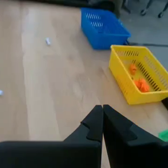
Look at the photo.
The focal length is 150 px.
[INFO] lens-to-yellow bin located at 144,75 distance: 40.3 cm
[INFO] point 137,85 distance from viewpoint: 36.2 cm
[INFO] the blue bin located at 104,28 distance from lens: 54.2 cm
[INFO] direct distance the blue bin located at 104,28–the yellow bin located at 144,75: 24.2 cm
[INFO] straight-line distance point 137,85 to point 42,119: 23.2 cm
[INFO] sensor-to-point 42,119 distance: 26.0 cm
